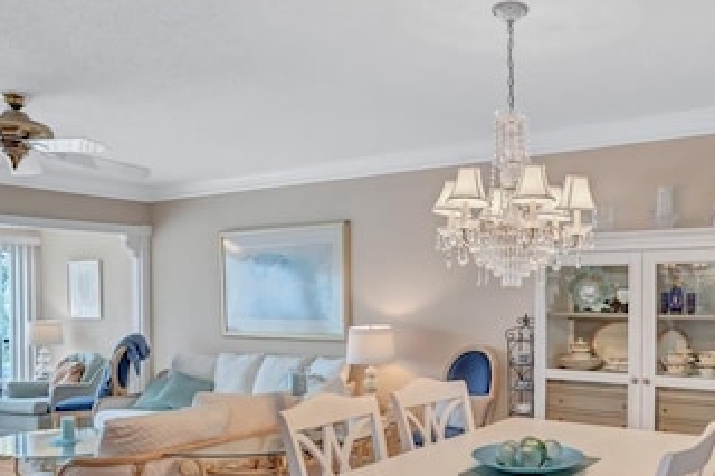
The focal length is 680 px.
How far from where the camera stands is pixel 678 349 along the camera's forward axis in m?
3.31

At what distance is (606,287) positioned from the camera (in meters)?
3.61

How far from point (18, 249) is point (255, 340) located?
4.07 m

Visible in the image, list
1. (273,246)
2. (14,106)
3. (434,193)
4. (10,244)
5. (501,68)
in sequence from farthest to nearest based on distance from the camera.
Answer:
(10,244), (273,246), (434,193), (14,106), (501,68)

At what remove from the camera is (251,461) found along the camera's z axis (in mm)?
3259

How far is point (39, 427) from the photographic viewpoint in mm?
6655

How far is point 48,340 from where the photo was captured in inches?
317

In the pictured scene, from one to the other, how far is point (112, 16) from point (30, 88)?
1195 mm

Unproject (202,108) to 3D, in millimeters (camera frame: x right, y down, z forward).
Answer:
(-792, -678, 4020)

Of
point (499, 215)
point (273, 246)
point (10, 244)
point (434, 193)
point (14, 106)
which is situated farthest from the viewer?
point (10, 244)

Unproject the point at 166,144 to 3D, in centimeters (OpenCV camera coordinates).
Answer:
(-121, -59, 496)

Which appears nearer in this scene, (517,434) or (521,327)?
(517,434)

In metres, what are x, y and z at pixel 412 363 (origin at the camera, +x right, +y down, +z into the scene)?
(0.41, 0.90, 4.84)

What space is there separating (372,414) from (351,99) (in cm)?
174

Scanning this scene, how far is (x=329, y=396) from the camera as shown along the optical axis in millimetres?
2628

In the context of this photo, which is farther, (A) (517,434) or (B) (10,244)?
(B) (10,244)

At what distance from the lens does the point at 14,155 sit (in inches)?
147

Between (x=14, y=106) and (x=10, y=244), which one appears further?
(x=10, y=244)

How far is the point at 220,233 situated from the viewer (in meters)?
6.35

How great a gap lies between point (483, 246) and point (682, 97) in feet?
5.29

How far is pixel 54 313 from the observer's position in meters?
8.72

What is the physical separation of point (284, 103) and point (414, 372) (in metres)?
2.06

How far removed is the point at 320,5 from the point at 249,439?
1892 mm
